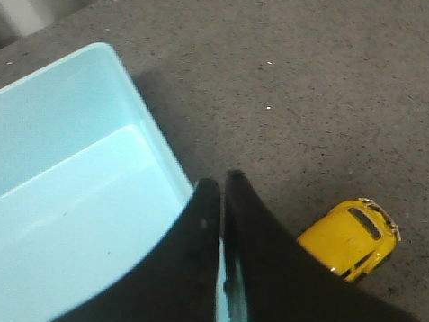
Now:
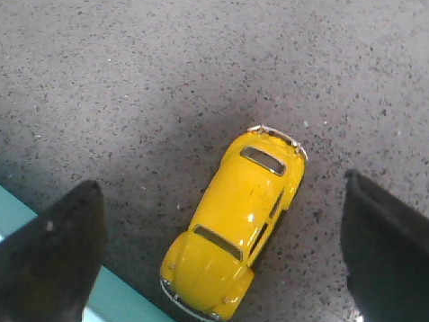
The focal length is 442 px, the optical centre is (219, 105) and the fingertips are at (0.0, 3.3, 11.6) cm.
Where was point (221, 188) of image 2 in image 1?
[325, 227]
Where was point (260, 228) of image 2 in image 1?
[345, 270]
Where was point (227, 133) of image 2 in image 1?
[339, 196]
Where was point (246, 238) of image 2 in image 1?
[336, 268]
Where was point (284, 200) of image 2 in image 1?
[370, 262]
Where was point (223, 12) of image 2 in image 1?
[368, 106]
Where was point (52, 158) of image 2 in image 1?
[201, 159]
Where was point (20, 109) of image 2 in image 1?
[193, 117]
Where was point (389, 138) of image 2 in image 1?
out of view
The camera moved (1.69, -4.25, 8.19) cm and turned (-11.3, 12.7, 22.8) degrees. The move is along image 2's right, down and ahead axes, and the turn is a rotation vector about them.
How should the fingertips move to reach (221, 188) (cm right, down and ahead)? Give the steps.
Same point in image 1: (325, 227)
Lens distortion: small
Without the rotation = (325, 227) rotated by (11.3, -12.7, -22.8) degrees = (246, 108)
Shift in y = 108 - 188 = -80 px
Pixels from centre = 108 - 105 = 3 px
Depth = (focal length * move down - pixels from centre * move ahead) / shift = (442 * (-4.25) - 3 * 8.19) / (-80) = (-1878.5 - 24.57) / (-80) = -1903.07 / (-80) = 23.8 cm
Right of the camera = (x - centre x) * depth / focal length = (221 - 219) * 23.8 / 442 = 0.1 cm
Down from the camera = (y - centre y) * depth / focal length = (188 - 105) * 23.8 / 442 = 4.5 cm
Offset = (right, down, depth) - fingertips = (0.1, 4.5, 23.8) - (0.0, 3.3, 11.6) = (0.1, 1.2, 12.2) cm
If I closed now, would that point be between the fingertips? no
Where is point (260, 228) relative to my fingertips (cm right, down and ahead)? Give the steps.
Same point in image 1: (345, 270)
Lens distortion: small
Without the rotation = (345, 270) rotated by (11.3, -12.7, -22.8) degrees = (275, 136)
Shift in y = 136 - 228 = -92 px
Pixels from centre = 136 - 105 = 31 px
Depth = (focal length * move down - pixels from centre * move ahead) / shift = (442 * (-4.25) - 31 * 8.19) / (-92) = (-1878.5 - 253.89) / (-92) = -2132.39 / (-92) = 23.2 cm
Right of the camera = (x - centre x) * depth / focal length = (260 - 219) * 23.2 / 442 = 2.2 cm
Down from the camera = (y - centre y) * depth / focal length = (228 - 105) * 23.2 / 442 = 6.5 cm
Offset = (right, down, depth) - fingertips = (2.2, 6.5, 23.2) - (0.0, 3.3, 11.6) = (2.2, 3.2, 11.6) cm
If I closed now, would that point be between the fingertips? no
